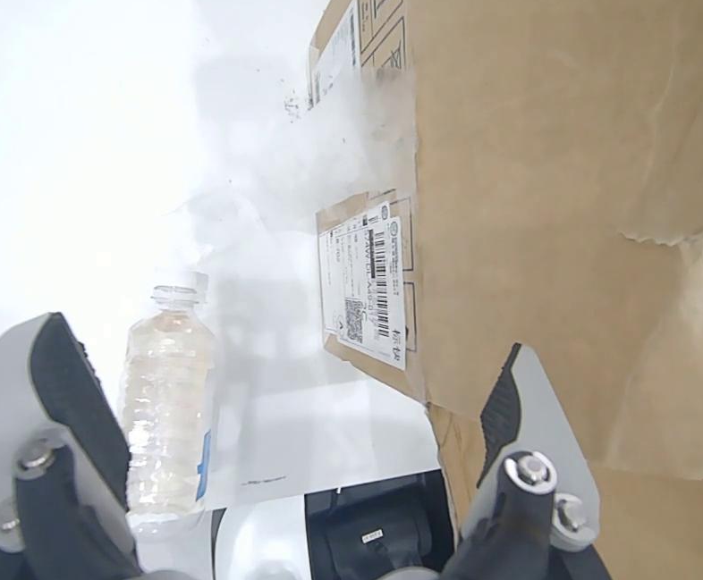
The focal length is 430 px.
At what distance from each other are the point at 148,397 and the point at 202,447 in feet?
0.170

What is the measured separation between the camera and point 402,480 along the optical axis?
0.798 m

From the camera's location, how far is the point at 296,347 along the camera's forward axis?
0.342 m

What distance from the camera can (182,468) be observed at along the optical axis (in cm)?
27.0

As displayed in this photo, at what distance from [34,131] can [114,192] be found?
0.064 meters

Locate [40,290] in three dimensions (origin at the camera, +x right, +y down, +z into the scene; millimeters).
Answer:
(-216, -1, 271)

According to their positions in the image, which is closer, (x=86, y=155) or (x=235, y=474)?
(x=86, y=155)

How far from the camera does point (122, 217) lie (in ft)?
0.949

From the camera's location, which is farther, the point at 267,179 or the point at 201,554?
the point at 201,554

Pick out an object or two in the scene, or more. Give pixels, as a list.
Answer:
- clear plastic bottle (169, 399)

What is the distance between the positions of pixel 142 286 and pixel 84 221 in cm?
5.9

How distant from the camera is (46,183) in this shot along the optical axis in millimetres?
270

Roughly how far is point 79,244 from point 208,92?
0.469 feet

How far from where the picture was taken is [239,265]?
0.322 meters

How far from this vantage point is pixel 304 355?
34.5 centimetres

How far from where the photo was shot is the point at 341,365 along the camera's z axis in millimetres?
357

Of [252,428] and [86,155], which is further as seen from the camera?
[252,428]

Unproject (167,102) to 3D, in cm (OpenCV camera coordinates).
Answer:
(-12.9, -13.4, 29.7)
